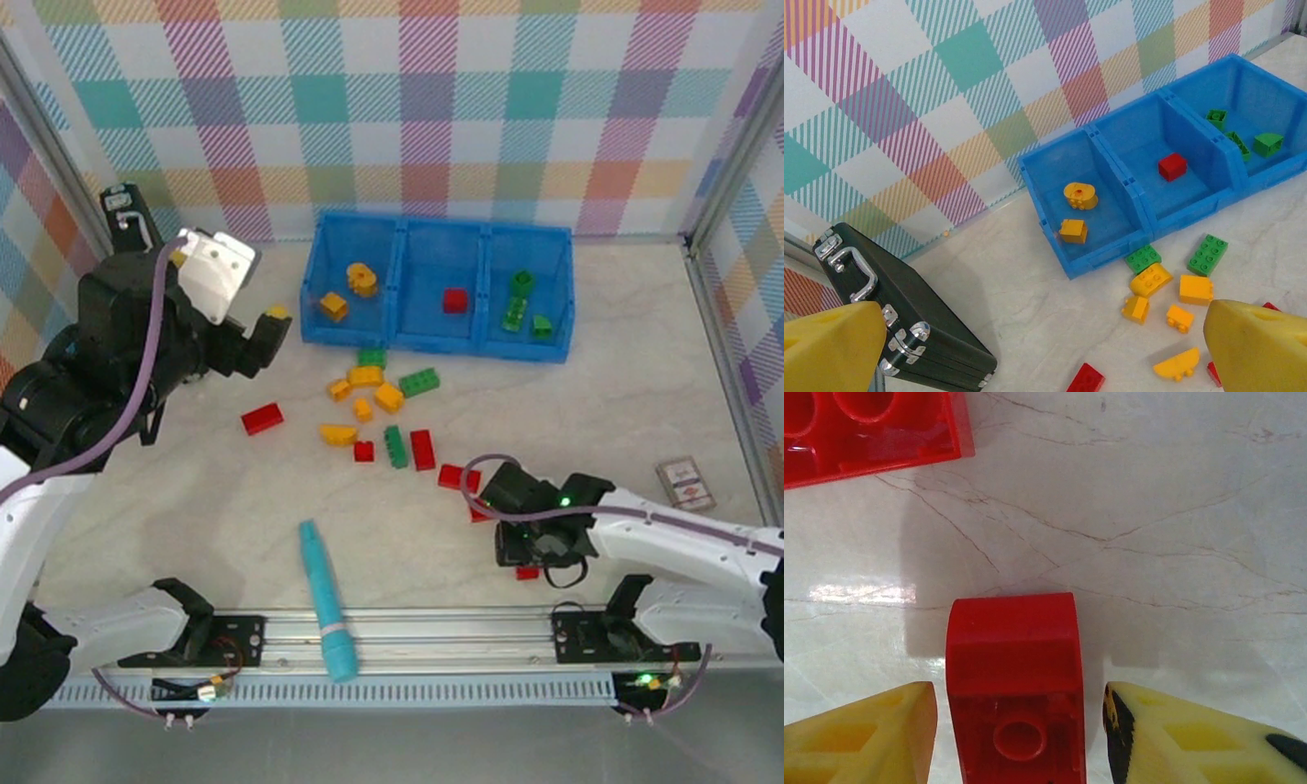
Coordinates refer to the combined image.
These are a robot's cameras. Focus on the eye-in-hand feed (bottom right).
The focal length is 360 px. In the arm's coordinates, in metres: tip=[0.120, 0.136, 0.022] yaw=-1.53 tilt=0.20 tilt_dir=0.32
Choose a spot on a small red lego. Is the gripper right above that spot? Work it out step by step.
Small red lego: pixel (1016, 656)
Going straight down, the gripper lands at: (1019, 700)
Gap right in the image ~ 0.000 m
Gap up in the image ~ 0.015 m
Image right, in the arm's axes = (cos(yaw), sin(yaw)) = (cos(-1.53), sin(-1.53)) = (0.041, -0.999)
Image up, in the arm's axes = (-sin(yaw), cos(yaw)) = (0.999, 0.041)
Move = gap right * image right + gap up * image up = 0.000 * (0.041, -0.999) + 0.015 * (0.999, 0.041) = (0.015, 0.001) m
Goal = tip + move = (0.120, 0.136) + (0.015, 0.001) = (0.135, 0.137) m
Distance to move = sqrt(0.015**2 + 0.001**2) = 0.015 m
Lined up (within 0.02 m)? 0.015 < 0.02, so yes
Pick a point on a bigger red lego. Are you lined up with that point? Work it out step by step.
Bigger red lego: pixel (835, 408)
Going straight down, the gripper lands at: (1019, 700)
Gap right in the image ~ -0.036 m
Gap up in the image ~ 0.071 m
Image right, in the arm's axes = (cos(yaw), sin(yaw)) = (cos(-1.53), sin(-1.53)) = (0.041, -0.999)
Image up, in the arm's axes = (-sin(yaw), cos(yaw)) = (0.999, 0.041)
Move = gap right * image right + gap up * image up = -0.036 * (0.041, -0.999) + 0.071 * (0.999, 0.041) = (0.069, 0.039) m
Goal = tip + move = (0.120, 0.136) + (0.069, 0.039) = (0.189, 0.175) m
Distance to move = sqrt(0.069**2 + 0.039**2) = 0.079 m
Lined up (within 0.02 m)? 0.079 >= 0.02, so no
